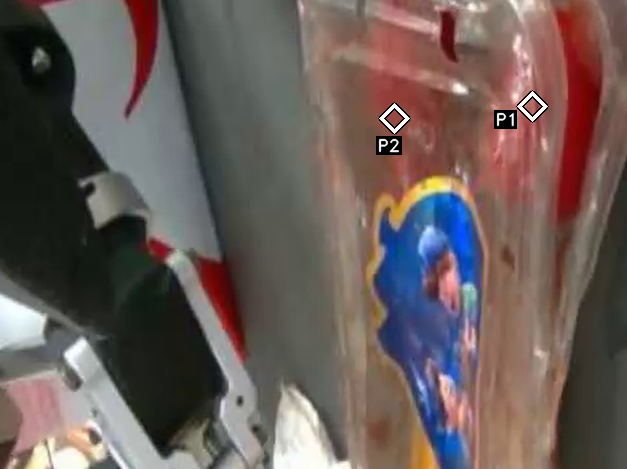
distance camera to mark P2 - 15 cm
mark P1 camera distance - 11 cm
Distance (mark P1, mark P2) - 4 cm
